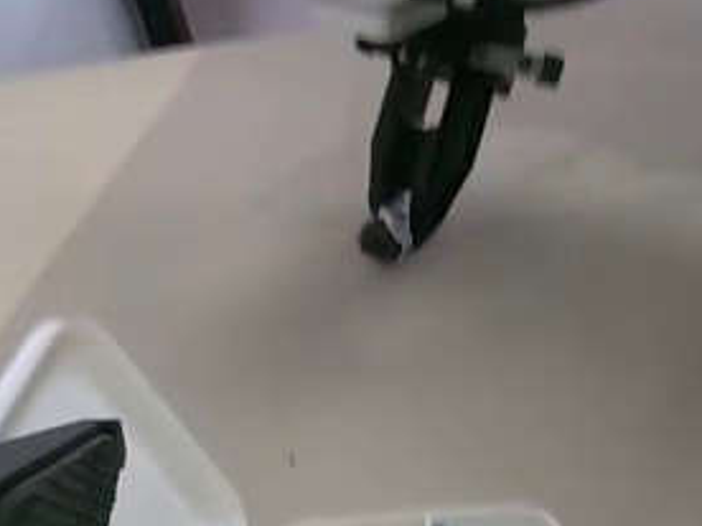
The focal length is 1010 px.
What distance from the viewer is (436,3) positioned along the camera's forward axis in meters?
0.37

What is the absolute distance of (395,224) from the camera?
43.1 cm

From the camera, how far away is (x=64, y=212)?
58.4 cm

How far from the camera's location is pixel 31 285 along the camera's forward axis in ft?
1.68

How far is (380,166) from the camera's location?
1.402 feet

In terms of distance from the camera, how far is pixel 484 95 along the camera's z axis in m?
0.41

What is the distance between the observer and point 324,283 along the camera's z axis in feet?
1.47

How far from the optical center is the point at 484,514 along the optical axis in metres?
0.29

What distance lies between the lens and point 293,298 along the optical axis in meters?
0.44
